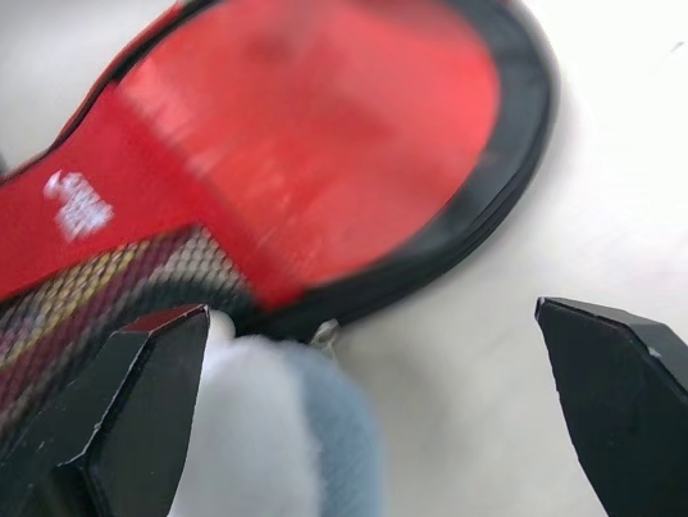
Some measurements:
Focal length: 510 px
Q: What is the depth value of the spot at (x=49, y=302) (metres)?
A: That's 0.165 metres.
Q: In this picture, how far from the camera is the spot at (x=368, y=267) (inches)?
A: It's about 7.0 inches away.
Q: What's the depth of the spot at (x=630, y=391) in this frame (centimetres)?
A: The camera is 7.7 centimetres from the spot at (x=630, y=391).
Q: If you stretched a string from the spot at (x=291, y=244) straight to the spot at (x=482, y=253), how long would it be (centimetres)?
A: 7.4 centimetres or so.
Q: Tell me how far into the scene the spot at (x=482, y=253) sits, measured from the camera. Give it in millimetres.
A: The spot at (x=482, y=253) sits about 196 millimetres away.
